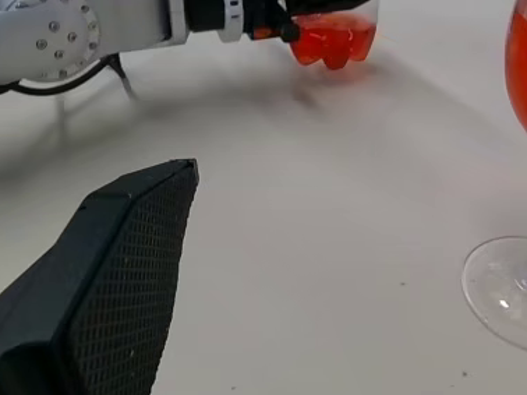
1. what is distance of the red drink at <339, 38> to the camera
40.2 centimeters
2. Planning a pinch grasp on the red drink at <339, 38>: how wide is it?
5.5 centimeters
